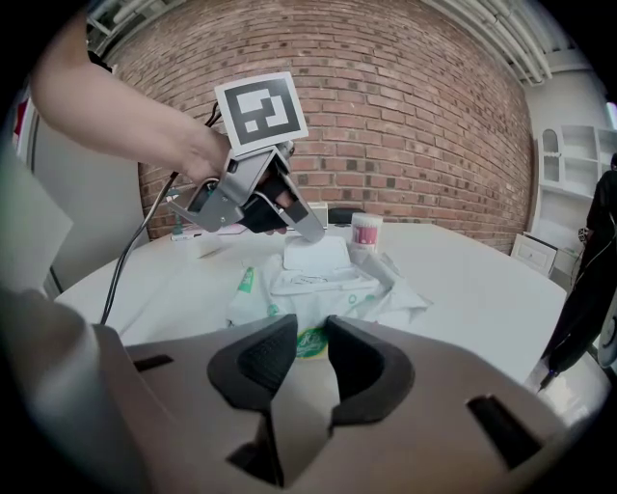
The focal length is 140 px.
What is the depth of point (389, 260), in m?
0.182
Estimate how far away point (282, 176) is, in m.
0.127
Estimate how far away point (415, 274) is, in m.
0.207
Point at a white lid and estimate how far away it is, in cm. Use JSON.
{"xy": [314, 256], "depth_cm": 16.6}
